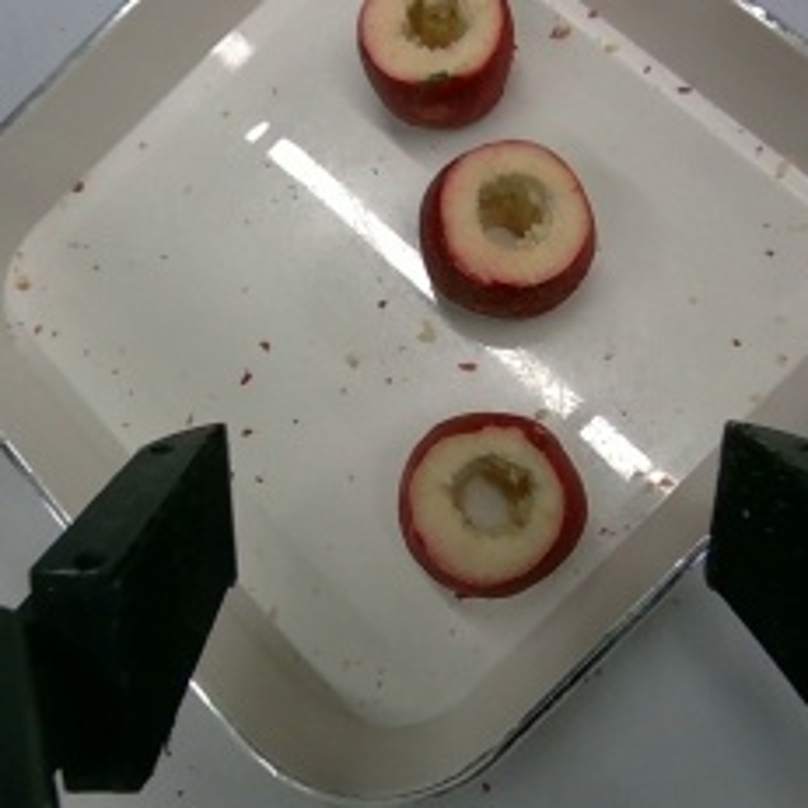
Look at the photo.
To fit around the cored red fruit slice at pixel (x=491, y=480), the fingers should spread 3.0 cm.
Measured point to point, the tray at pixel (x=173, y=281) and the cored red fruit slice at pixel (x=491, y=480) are 8.0 cm apart.
